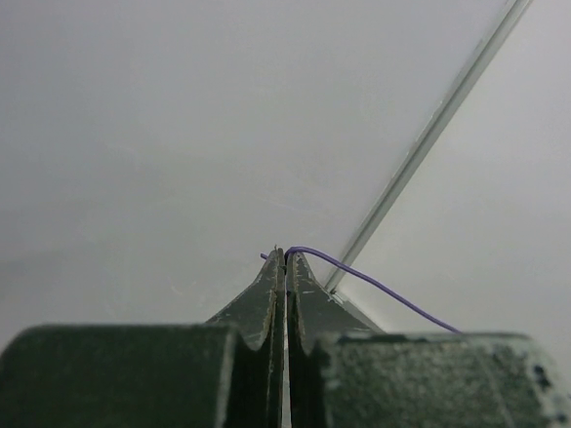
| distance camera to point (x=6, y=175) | 21.6 centimeters |
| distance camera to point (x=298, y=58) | 34.3 centimeters |
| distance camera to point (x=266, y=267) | 12.7 centimeters |
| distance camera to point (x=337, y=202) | 67.8 centimeters |
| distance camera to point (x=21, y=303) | 28.6 centimeters |
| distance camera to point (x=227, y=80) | 29.5 centimeters |
